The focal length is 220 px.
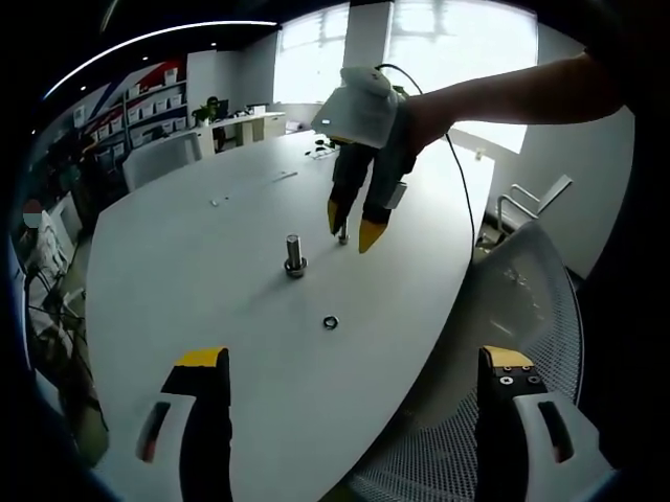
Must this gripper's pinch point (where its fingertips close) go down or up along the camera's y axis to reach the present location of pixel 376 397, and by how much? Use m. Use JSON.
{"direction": "down", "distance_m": 0.099}

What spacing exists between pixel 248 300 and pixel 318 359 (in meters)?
0.133

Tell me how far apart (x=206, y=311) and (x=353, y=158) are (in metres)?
0.285

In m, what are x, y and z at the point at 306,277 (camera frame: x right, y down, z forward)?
(-0.064, 0.034, 0.336)

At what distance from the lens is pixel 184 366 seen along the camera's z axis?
73 millimetres

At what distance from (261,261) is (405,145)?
282mm

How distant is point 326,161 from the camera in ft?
2.599

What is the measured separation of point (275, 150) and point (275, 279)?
2.696 feet

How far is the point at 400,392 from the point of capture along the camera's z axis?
0.699 ft

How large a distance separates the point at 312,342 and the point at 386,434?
0.142 metres

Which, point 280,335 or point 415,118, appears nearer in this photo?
point 415,118

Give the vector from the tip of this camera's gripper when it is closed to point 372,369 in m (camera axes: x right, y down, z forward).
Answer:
(0.025, 0.075, 0.119)

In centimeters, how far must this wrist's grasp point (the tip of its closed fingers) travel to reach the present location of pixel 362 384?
13.6

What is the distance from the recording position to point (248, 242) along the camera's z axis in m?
0.388

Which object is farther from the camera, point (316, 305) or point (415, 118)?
point (316, 305)

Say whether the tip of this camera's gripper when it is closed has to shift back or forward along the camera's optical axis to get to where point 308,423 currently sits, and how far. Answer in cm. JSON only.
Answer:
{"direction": "forward", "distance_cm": 6.3}

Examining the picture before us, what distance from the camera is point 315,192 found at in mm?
567

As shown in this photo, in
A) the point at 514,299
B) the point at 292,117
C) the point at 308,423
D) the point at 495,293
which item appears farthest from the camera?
the point at 292,117

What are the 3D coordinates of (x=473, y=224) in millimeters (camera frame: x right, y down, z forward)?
(336, -84, 522)

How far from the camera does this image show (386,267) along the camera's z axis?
36.9 centimetres

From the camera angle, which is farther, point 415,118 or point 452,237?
point 452,237

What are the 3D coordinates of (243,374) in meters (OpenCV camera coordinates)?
(-0.120, 0.137, 0.208)

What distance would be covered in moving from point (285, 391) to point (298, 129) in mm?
3721

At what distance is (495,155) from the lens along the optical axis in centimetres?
180.0

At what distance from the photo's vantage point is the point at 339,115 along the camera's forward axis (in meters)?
0.161

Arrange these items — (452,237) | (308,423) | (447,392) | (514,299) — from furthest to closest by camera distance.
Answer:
1. (452,237)
2. (514,299)
3. (447,392)
4. (308,423)

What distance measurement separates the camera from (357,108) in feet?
0.503
